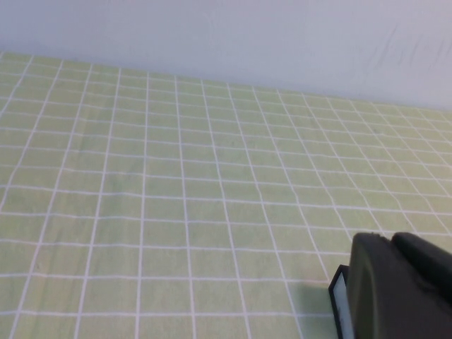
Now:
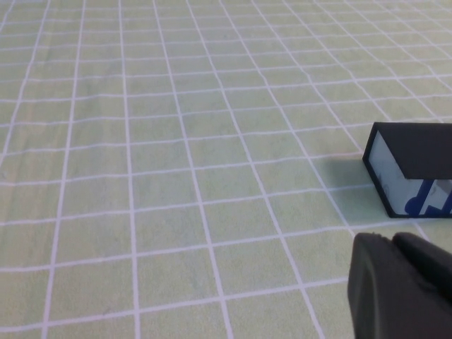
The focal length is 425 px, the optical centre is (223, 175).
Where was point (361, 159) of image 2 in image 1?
[327, 289]
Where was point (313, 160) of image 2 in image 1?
[288, 284]
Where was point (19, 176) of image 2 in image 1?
[51, 268]
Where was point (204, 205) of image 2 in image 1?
[195, 317]
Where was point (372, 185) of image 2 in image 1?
[332, 315]
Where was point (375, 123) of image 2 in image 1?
[341, 264]
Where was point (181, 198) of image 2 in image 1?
[178, 307]
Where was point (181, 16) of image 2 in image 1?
[198, 116]
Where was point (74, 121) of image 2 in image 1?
[99, 217]
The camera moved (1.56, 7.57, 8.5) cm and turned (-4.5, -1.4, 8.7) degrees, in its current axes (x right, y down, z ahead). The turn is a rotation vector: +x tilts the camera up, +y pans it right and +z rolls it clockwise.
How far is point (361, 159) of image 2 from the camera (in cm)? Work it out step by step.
In image 1: (327, 289)
Lens distortion: small
Without the rotation = (327, 289) rotated by (4.5, 1.4, -8.7) degrees = (350, 237)
Parallax in y = 237 − 159 = 78 px
Pixels from centre = 237 − 175 = 62 px
Depth = (focal length × move down − pixels from centre × move ahead) ÷ parallax = (425 × 7.57 − 62 × 8.5) ÷ 78 = (3217.25 − 527) ÷ 78 = 2690.25 ÷ 78 = 34.5 cm
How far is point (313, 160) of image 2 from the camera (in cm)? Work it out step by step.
In image 1: (288, 284)
Lens distortion: small
Without the rotation = (288, 284) rotated by (4.5, 1.4, -8.7) degrees = (311, 238)
Parallax in y = 238 − 160 = 78 px
Pixels from centre = 238 − 175 = 63 px
Depth = (focal length × move down − pixels from centre × move ahead) ÷ parallax = (425 × 7.57 − 63 × 8.5) ÷ 78 = (3217.25 − 535.5) ÷ 78 = 2681.75 ÷ 78 = 34.4 cm
